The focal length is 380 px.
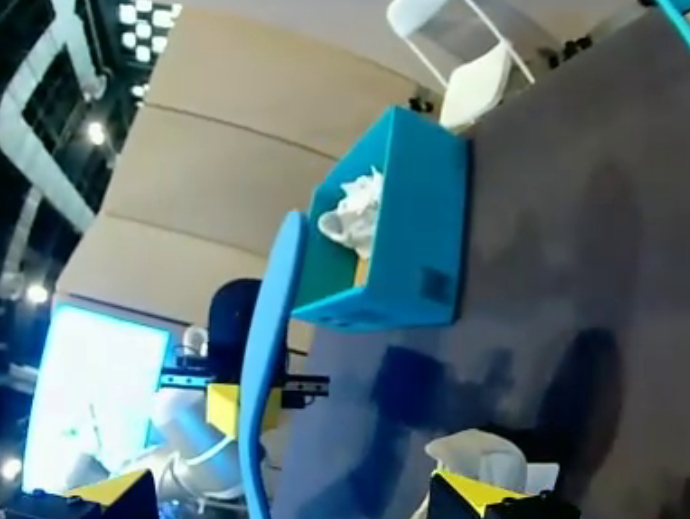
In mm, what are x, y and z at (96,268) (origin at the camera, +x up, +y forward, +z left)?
(8, 1789, 1357)

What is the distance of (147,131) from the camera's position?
2.201 meters

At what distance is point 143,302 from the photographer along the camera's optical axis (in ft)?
5.900

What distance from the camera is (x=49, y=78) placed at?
3.651m

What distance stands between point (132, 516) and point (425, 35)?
181.5 cm

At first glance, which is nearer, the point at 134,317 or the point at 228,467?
the point at 228,467

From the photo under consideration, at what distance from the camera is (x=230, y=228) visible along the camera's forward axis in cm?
235.2

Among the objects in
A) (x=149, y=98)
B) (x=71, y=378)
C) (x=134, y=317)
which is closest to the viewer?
(x=71, y=378)

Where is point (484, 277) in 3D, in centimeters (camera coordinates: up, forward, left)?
(-1.7, 46.8, -18.0)

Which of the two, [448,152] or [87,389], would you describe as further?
[87,389]

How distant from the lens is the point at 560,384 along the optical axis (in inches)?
12.14

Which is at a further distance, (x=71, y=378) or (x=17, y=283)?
(x=17, y=283)

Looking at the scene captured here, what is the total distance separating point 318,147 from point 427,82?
98.6 centimetres

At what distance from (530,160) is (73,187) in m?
6.389

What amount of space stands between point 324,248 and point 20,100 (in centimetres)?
518.2

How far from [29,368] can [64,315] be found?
454.8 centimetres

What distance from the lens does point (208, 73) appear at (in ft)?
7.551

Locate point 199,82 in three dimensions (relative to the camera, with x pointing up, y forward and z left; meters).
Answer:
(1.266, 2.291, 0.928)

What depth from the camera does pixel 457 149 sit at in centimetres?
57.6

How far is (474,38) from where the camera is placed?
140.6 cm

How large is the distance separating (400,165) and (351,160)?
20.7 cm

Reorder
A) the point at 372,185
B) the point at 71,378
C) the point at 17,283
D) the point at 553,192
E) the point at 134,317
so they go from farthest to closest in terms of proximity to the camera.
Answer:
the point at 17,283, the point at 134,317, the point at 71,378, the point at 372,185, the point at 553,192

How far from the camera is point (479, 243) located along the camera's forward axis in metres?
0.500
